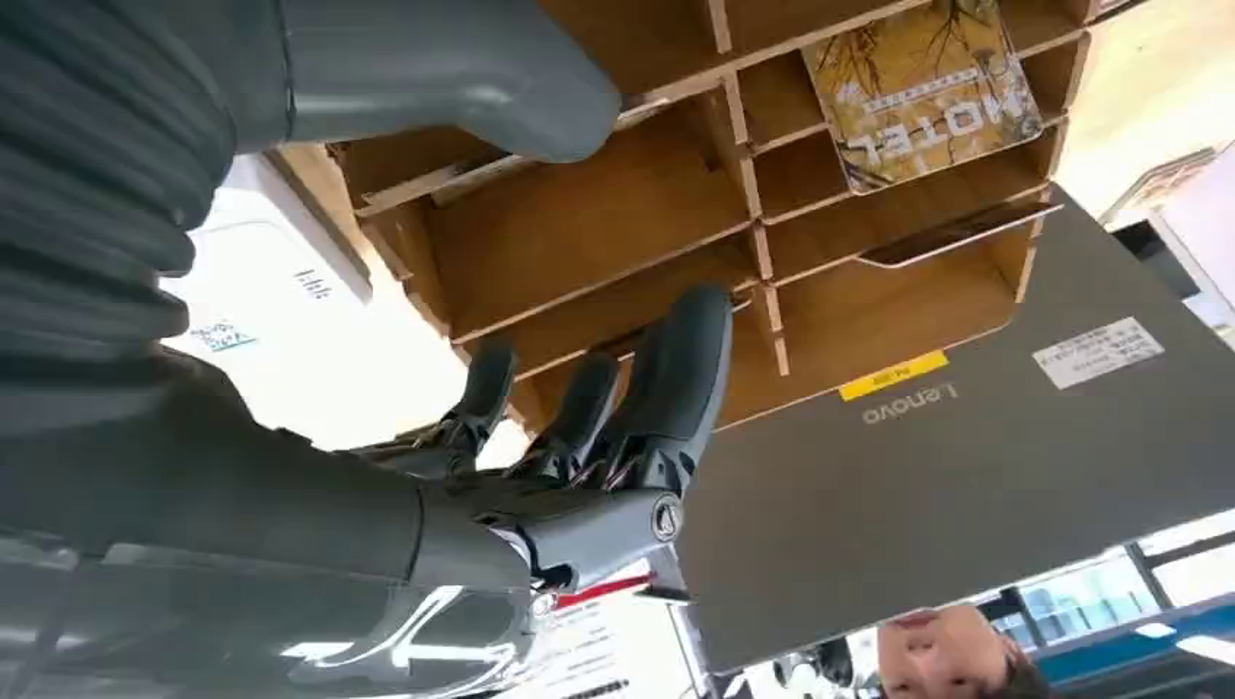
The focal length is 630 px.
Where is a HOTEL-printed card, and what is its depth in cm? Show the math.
Location: (924, 88)
Edges: (829, 123), (1015, 58)
Size in the image = √((1015 - 829)² + (123 - 58)²) = 197 px
Real size ≈ 5.4 cm
Distance = focal length · real size / size in the image = 630 · 5.4 / 197 = 17.3 cm
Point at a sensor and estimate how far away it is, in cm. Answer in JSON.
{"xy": [313, 300], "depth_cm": 28.3}
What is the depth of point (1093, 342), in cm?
40.2
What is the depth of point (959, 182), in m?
0.214
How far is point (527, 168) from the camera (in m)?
0.224
